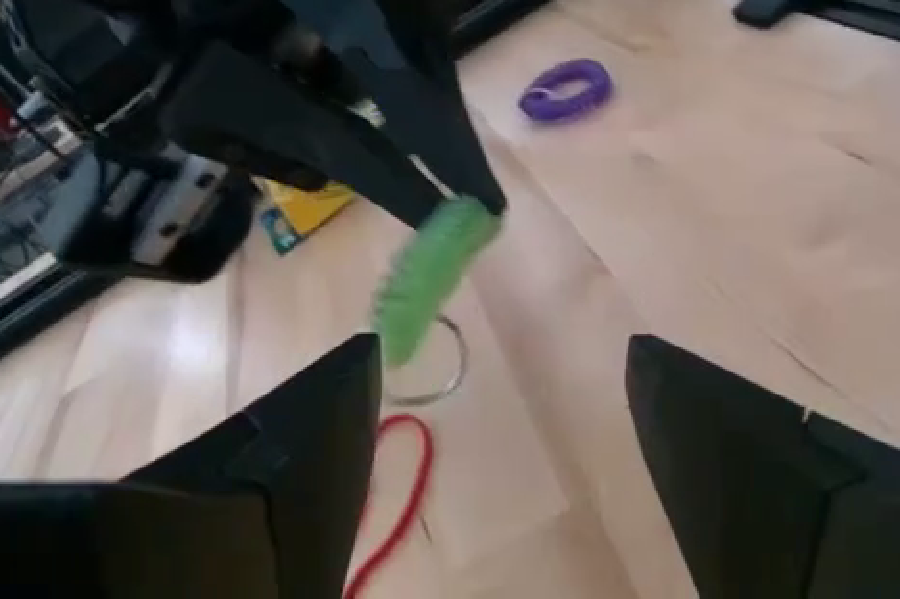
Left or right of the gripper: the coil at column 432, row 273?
left

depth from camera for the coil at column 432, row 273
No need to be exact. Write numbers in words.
twelve centimetres

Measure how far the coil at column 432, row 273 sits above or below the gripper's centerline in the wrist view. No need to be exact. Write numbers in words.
one centimetre up

